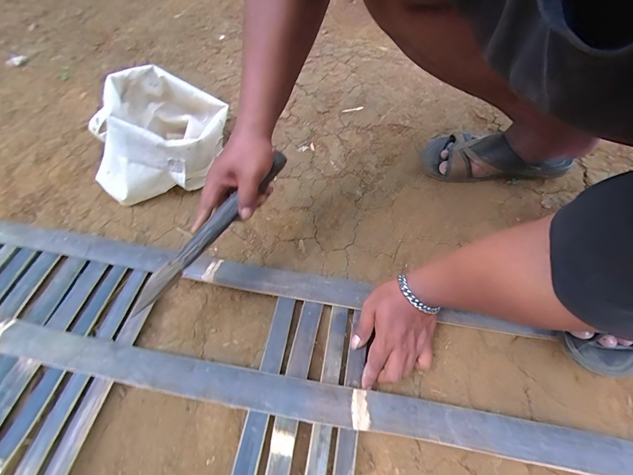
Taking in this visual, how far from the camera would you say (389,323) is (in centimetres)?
39.8

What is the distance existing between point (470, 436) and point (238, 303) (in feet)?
1.177

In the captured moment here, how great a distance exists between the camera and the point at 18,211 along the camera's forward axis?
587mm

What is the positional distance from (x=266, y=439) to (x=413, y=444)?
7.39 inches

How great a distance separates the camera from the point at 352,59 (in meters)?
0.791

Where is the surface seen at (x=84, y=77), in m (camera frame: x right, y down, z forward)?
(-0.609, -0.419, 0.793)

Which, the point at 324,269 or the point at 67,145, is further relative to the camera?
the point at 67,145

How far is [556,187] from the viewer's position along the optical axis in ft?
1.843

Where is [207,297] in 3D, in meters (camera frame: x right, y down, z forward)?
(-0.178, 0.098, 0.495)

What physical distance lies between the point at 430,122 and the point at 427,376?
0.515 meters

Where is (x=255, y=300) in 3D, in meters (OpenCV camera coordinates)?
(-0.098, 0.103, 0.491)

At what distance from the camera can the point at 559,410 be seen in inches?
15.62

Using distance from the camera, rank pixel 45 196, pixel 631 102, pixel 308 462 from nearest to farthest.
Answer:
pixel 631 102 < pixel 308 462 < pixel 45 196

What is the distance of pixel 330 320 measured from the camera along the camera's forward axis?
17.87 inches

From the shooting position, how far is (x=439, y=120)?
0.664 meters

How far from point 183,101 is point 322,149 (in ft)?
0.975

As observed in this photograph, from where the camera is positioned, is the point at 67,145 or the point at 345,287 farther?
the point at 67,145

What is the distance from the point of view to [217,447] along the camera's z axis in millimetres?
397

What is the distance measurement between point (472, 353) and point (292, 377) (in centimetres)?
26.1

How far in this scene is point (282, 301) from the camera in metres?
0.470

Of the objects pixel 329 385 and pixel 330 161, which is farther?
pixel 330 161

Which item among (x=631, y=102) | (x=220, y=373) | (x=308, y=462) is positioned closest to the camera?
(x=631, y=102)

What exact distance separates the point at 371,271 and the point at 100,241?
1.559ft
